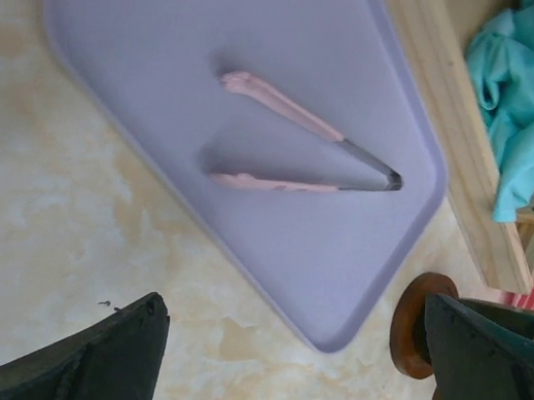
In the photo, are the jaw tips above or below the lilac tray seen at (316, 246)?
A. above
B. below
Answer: B. below
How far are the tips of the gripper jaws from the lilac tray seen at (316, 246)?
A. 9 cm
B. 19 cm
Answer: B. 19 cm
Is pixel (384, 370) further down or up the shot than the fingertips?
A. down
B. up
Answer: A. down
